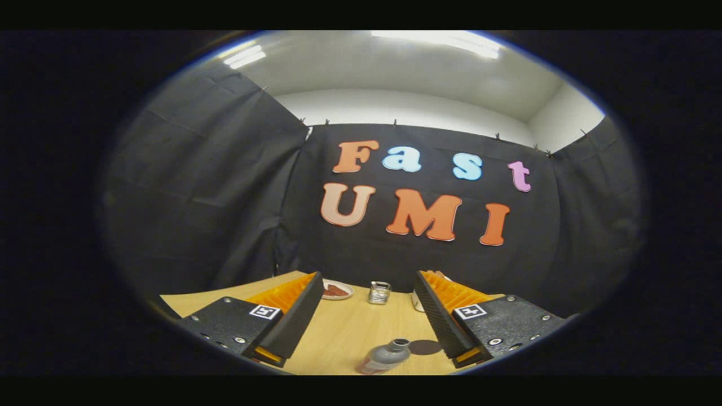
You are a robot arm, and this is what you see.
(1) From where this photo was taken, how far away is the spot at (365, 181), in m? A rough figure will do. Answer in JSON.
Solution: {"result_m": 0.98}
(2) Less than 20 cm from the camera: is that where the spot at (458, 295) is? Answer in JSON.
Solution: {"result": true}
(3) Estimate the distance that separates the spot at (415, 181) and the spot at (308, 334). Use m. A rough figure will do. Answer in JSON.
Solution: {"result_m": 0.89}
